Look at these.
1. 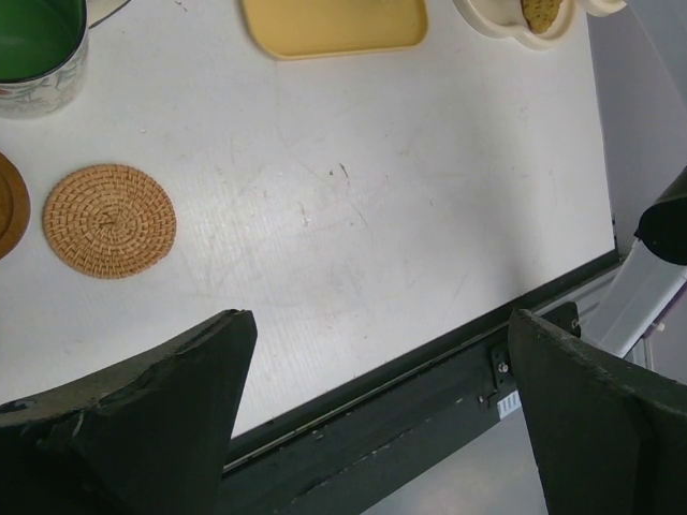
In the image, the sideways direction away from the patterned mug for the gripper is right.
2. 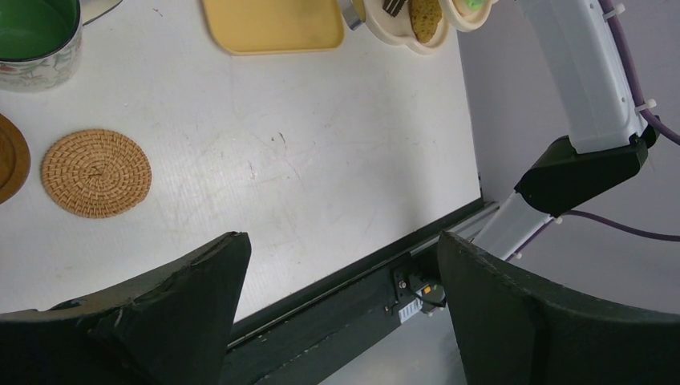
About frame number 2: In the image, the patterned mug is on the left.
